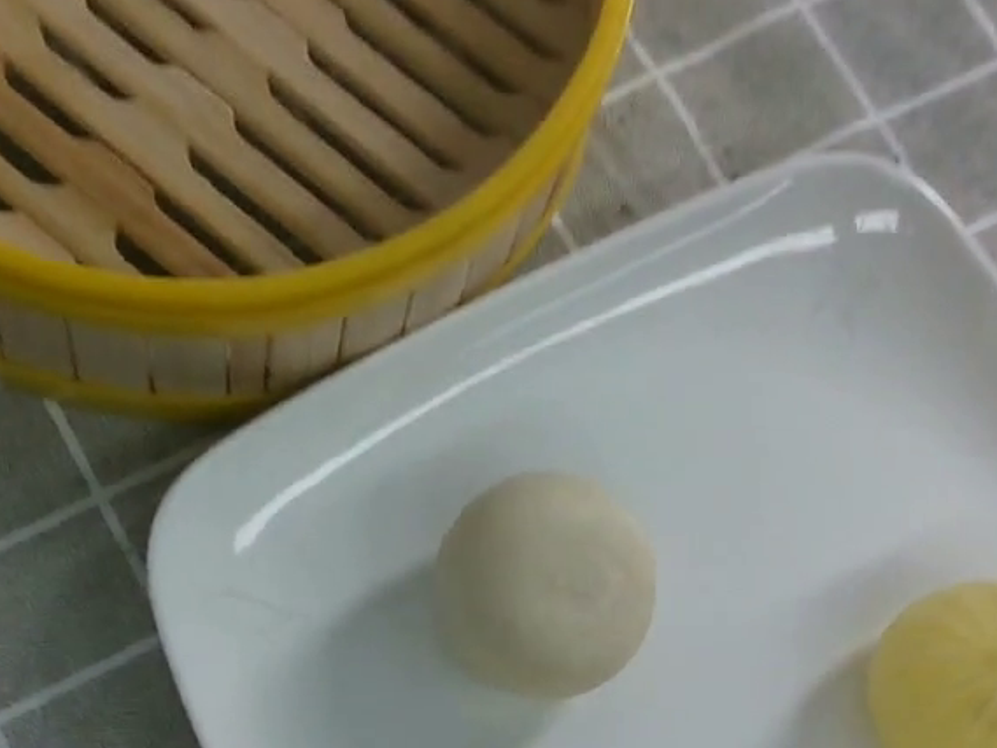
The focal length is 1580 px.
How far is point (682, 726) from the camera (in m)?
0.40
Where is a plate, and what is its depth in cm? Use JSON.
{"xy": [771, 363], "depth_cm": 43.6}
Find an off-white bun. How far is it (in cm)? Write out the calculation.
Pixel: (545, 570)
Edge pixels: (544, 473), (544, 696)
Size in pixels = 696 - 473 = 223 px
Real size ~ 5.3 cm
Distance = focal length * real size / size in pixels = 1580 * 5.3 / 223 = 37.6 cm
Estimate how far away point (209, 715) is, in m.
0.38
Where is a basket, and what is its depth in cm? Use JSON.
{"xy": [179, 79], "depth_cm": 40.3}
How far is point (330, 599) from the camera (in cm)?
39.8
